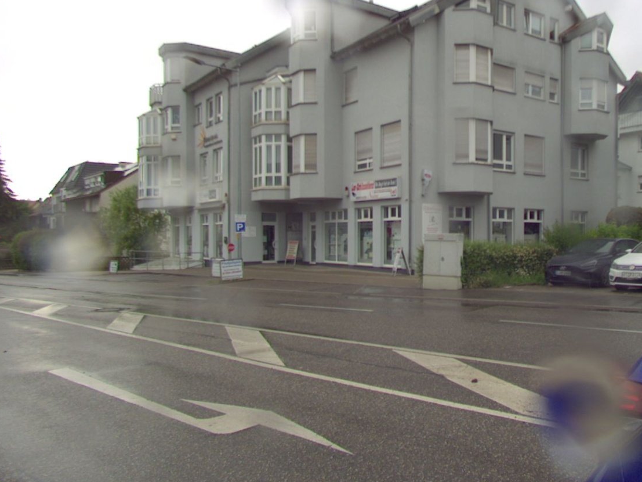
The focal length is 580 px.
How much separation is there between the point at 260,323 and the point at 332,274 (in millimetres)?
13474

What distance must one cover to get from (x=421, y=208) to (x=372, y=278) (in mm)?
3190

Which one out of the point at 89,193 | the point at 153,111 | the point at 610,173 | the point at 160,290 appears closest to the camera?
the point at 160,290

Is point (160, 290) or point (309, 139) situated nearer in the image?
point (160, 290)

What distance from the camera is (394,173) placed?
22820 millimetres

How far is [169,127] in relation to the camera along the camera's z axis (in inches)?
1355

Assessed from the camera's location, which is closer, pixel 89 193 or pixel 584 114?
pixel 584 114

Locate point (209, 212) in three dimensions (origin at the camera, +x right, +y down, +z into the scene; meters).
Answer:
(-5.87, -1.49, 32.18)

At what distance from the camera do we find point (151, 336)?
987cm

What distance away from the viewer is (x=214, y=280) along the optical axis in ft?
83.0

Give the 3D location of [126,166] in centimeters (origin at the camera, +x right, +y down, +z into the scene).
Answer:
(-2321, -871, 7420)

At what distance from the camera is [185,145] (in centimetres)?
3411

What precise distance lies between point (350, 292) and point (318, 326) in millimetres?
6840

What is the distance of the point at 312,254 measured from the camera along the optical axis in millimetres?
29487

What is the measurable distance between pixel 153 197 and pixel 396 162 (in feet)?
61.2

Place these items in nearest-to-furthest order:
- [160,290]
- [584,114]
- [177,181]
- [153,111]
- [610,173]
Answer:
[160,290] < [584,114] < [610,173] < [177,181] < [153,111]

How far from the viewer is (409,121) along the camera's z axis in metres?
21.7

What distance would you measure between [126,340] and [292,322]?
2.88m

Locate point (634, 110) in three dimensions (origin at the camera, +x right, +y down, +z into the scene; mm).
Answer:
(22299, -9066, 38547)

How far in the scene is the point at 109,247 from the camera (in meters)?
51.3

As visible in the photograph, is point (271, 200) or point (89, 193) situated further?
point (89, 193)

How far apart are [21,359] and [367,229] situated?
18.4m

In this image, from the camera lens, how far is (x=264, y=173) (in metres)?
27.9
